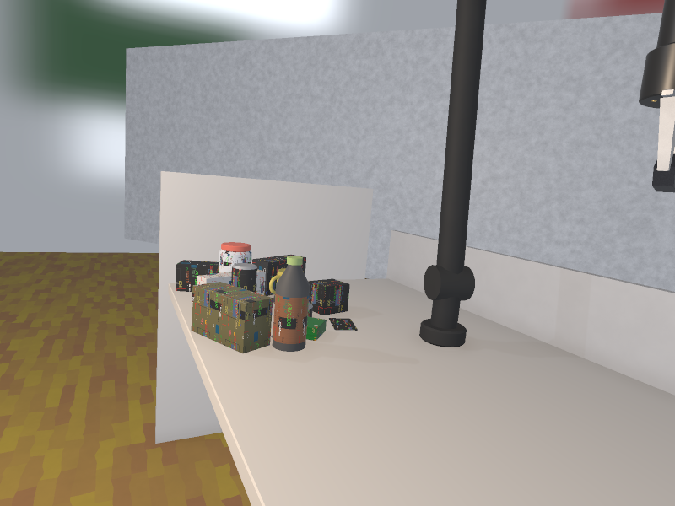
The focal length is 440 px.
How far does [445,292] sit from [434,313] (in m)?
0.06

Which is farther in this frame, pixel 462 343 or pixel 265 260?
pixel 265 260

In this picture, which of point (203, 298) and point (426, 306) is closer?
point (203, 298)

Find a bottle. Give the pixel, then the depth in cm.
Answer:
[291,308], 82.1 cm

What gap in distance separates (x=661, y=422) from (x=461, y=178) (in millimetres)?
534

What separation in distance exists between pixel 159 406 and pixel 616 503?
4.643 ft

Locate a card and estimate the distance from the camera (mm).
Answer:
(342, 324), 1026 mm

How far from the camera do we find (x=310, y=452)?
525mm

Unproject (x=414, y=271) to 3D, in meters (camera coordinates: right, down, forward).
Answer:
(0.258, 0.061, 1.468)

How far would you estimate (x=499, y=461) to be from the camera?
53.8 cm

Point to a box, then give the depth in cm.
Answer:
(329, 296), 108.8 cm

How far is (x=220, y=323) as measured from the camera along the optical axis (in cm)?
84.0

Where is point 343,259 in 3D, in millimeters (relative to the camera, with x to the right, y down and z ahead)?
(25, 25, 1745)

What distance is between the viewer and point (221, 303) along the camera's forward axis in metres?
0.83

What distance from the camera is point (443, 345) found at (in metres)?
0.93

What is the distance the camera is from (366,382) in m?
0.73

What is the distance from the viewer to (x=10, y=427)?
1560mm

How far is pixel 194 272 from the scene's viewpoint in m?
1.20

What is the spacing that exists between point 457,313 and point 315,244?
82.5 cm

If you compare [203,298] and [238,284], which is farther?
[238,284]
